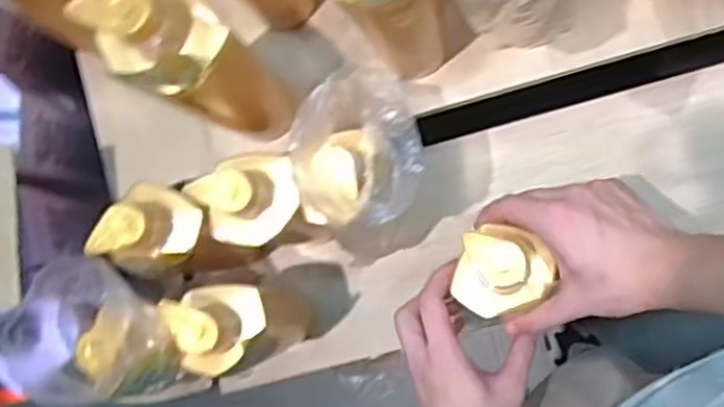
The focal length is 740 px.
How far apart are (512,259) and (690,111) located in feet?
1.09

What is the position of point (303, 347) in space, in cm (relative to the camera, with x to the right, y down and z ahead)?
(-6.0, 15.0, 76.2)

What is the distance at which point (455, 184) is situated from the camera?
78.1 centimetres

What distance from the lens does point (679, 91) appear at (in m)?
0.73

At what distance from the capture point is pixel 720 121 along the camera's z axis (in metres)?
0.72

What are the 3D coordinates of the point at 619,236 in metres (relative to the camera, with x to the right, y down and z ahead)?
(0.173, 0.022, 0.481)

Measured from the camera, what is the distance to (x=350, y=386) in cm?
80.3

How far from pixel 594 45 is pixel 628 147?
0.501ft

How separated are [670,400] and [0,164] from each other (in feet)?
1.70

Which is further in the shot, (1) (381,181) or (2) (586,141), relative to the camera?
(2) (586,141)

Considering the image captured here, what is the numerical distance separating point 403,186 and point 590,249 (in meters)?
0.14

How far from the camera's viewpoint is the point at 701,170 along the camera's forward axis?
2.384ft

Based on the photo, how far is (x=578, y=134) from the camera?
74.5 centimetres

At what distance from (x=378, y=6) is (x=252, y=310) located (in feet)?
0.82

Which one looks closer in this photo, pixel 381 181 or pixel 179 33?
pixel 179 33

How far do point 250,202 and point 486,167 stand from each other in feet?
1.00

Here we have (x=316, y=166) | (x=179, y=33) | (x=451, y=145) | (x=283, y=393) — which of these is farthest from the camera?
(x=283, y=393)

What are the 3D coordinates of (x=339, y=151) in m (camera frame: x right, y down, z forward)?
(-0.015, -0.037, 0.549)

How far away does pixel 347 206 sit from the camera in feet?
1.78

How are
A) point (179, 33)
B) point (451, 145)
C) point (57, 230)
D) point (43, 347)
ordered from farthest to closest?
point (451, 145) → point (57, 230) → point (43, 347) → point (179, 33)

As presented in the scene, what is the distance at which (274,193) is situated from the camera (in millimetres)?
607

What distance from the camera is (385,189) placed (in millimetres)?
543

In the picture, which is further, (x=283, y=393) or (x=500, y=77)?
(x=283, y=393)
